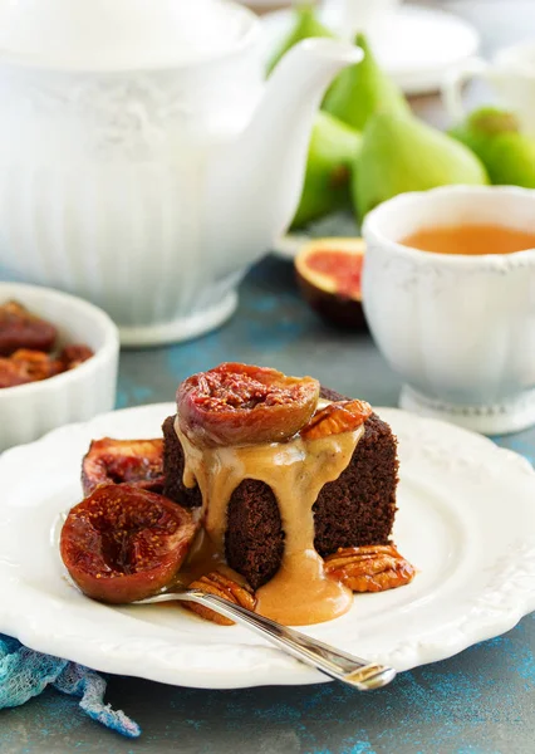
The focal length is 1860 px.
Q1. Before I pick it up, is the chocolate cake slice at (332, 507) wider than 4.2 centimetres?
A1. yes

Q2. Before I pick it up, is the pecan half at (369, 568) wider than 3 centimetres?
A2. no

Q3. What's the end-to-end length of the caramelized fig at (244, 405)? (in centimeters) Number only.
A3. 4.8

Q4. Looking at this photo, is the chocolate cake slice at (332, 507) or the cut fig half at (333, 279) farther from where the picture was taken?
A4. cut fig half

Q5. What's the physical length of the pecan half at (369, 568)? (in centimeters) Number only.
A5. 3.1

Q6. Estimate the distance that separates the cut fig half at (333, 279) and the pecan half at (369, 568). (in centimeters) Number only.
A6. 27.6

Q7. Is the green pear at (408, 161) or is the caramelized fig at (244, 405) the farther one from the camera?
A7. green pear

